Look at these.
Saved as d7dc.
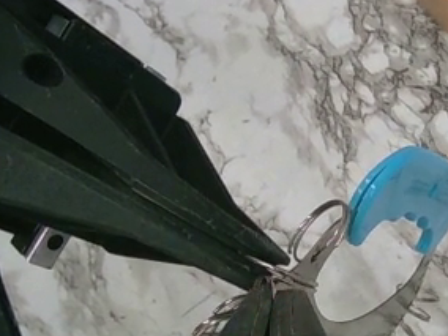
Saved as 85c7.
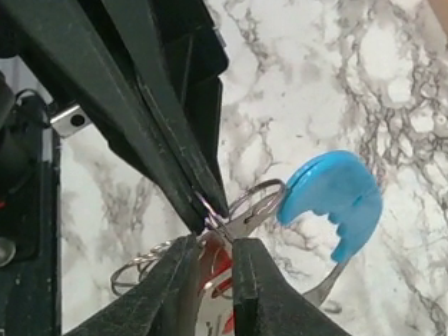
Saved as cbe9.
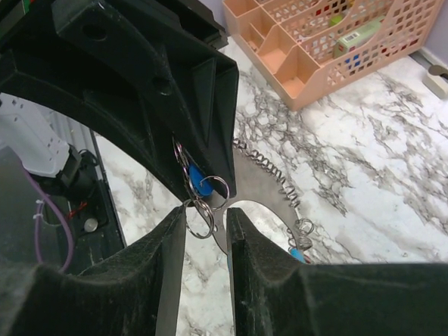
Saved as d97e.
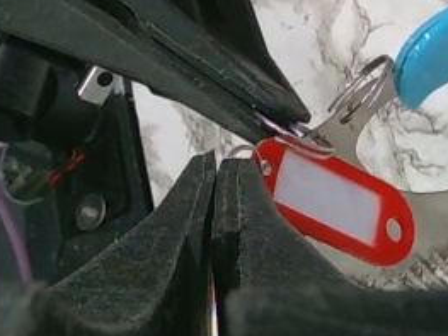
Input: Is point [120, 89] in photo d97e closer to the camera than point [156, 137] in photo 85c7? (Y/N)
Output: N
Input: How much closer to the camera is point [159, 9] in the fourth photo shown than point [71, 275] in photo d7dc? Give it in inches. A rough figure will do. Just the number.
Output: 14
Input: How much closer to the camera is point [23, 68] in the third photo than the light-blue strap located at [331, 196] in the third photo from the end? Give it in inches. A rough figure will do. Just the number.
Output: 3
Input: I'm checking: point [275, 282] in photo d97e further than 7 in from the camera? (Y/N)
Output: N
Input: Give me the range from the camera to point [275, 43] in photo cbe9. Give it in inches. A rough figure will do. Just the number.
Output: 27
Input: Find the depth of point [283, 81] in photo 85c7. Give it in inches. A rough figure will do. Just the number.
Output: 23
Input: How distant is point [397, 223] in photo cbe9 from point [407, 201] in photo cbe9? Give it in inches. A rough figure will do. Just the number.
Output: 2
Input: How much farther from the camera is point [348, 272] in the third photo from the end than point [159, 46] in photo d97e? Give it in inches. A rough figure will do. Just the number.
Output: 12
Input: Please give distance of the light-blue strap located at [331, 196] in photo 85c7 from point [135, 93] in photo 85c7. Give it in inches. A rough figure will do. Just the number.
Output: 3
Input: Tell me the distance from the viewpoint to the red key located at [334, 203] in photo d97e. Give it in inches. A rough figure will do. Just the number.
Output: 7
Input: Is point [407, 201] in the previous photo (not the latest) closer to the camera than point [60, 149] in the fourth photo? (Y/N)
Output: Y
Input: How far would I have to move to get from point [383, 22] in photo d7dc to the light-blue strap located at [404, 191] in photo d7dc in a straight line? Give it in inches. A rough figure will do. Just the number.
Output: 14
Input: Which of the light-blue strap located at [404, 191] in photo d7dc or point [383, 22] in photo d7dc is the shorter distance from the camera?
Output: light-blue strap located at [404, 191] in photo d7dc
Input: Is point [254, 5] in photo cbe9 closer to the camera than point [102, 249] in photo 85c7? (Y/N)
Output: N
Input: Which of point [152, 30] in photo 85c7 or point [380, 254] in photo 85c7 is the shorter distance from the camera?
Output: point [152, 30] in photo 85c7
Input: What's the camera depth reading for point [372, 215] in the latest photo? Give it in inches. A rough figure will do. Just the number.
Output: 7
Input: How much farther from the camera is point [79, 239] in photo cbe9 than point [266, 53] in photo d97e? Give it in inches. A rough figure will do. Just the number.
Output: 16
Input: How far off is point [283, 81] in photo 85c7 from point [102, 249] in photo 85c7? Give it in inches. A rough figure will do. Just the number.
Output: 10
